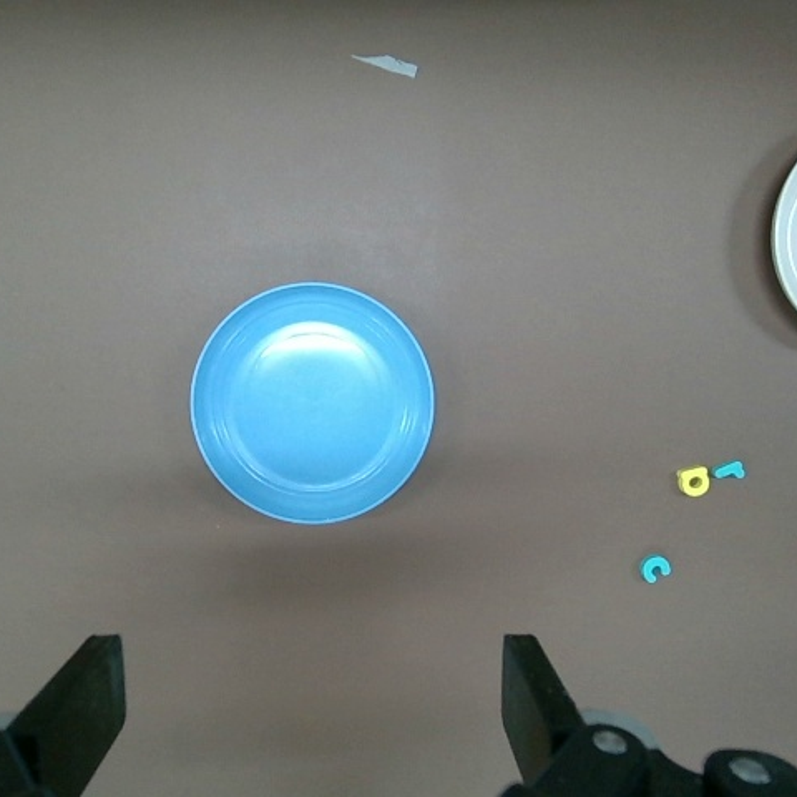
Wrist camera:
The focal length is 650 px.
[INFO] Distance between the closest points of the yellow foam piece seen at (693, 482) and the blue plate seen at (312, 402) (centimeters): 22.6
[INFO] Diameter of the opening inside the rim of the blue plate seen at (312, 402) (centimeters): 18.6
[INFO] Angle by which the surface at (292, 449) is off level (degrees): 2
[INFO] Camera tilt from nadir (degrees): 8
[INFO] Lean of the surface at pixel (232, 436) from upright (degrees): 67
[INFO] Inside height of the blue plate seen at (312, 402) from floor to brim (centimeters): 1.7
